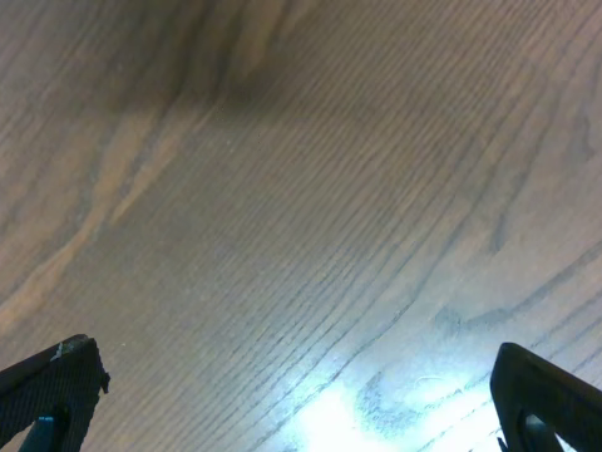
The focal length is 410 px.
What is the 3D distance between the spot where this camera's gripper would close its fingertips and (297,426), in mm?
183

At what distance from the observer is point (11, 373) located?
0.230 ft

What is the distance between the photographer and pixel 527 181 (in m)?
0.243

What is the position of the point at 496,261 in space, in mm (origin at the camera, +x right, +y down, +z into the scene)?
(117, 21, 246)

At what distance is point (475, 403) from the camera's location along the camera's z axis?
9.92 inches

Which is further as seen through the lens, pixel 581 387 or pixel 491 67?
pixel 491 67

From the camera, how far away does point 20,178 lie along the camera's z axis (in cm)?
24.4

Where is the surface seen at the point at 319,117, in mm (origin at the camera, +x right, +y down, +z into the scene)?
(11, -64, 241)

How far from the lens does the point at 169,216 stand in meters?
0.245

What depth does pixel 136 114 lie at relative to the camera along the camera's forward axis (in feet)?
0.791

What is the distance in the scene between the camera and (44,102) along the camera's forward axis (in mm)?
241

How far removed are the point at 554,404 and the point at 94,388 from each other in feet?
0.316

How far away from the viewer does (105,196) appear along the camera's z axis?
0.802 feet

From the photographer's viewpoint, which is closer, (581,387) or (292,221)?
(581,387)

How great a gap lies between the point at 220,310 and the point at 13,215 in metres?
0.141

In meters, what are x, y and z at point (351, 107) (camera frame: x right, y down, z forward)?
(0.030, -0.070, 0.240)

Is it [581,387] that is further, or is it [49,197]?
[49,197]

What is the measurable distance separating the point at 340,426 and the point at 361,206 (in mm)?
137

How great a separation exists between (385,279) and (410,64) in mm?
127

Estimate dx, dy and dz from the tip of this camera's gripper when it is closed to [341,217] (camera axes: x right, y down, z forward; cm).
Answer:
(2.7, -3.9, 15.0)

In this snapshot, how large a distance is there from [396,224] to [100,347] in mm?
198

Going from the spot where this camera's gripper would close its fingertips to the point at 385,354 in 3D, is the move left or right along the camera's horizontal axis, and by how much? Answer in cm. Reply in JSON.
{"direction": "right", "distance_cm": 5.4}

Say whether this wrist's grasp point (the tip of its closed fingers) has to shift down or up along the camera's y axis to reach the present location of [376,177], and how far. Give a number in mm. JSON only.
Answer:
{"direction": "up", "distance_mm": 63}

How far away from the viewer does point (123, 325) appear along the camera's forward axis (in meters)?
0.250

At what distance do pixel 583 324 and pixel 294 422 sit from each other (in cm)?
18.6
